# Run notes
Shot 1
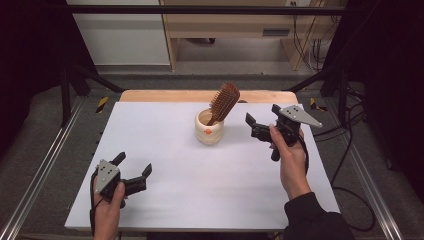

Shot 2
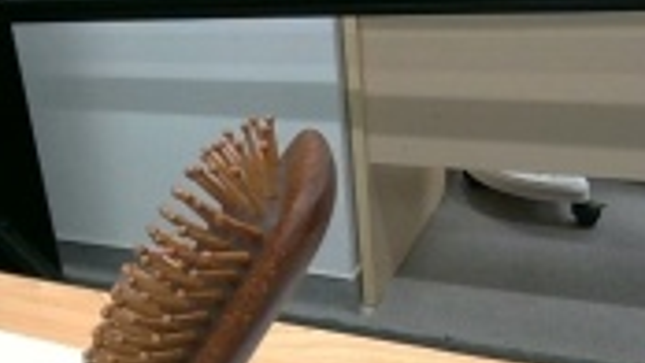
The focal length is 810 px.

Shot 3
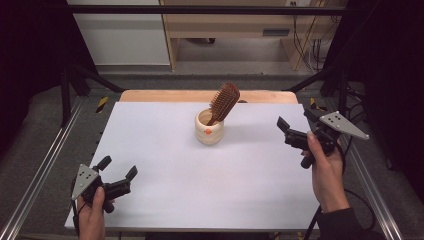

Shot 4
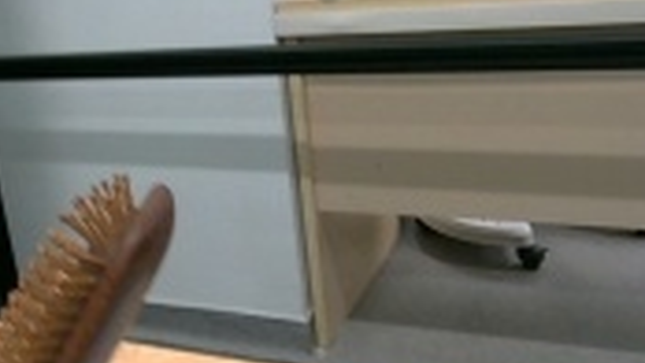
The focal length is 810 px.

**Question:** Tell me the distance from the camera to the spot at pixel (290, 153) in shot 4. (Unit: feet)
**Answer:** 5 ft.

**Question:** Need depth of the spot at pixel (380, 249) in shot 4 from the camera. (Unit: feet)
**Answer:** 7 ft.

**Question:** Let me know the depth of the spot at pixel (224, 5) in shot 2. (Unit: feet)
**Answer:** 4 ft.

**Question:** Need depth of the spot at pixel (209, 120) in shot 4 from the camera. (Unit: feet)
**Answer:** 5 ft.

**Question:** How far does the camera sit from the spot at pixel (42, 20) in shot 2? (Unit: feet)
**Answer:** 4 ft.

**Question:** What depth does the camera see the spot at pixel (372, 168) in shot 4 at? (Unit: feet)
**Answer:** 5 ft.

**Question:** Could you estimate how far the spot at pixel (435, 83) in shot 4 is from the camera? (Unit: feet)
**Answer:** 5 ft.

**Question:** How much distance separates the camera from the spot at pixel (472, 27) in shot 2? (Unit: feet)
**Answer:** 5 ft.

